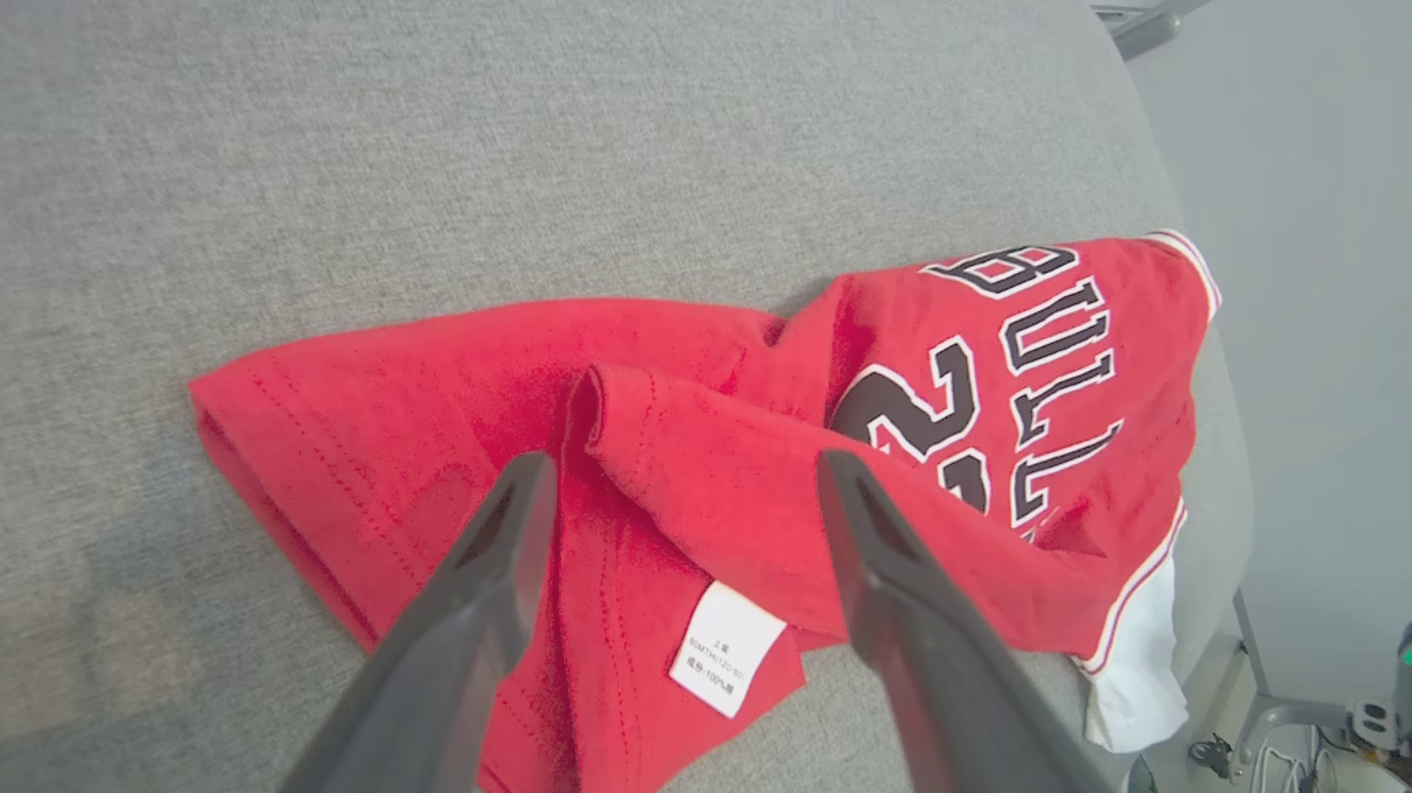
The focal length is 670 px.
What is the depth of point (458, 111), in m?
0.195
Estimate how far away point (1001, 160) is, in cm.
38.5
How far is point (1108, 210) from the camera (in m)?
0.445
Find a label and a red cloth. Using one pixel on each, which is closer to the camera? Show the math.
Label: pixel (727, 649), depth ≈ 19.5 cm
Red cloth: pixel (402, 419), depth ≈ 15.2 cm
Compare the depths: 15.2 < 19.5
Closer: red cloth
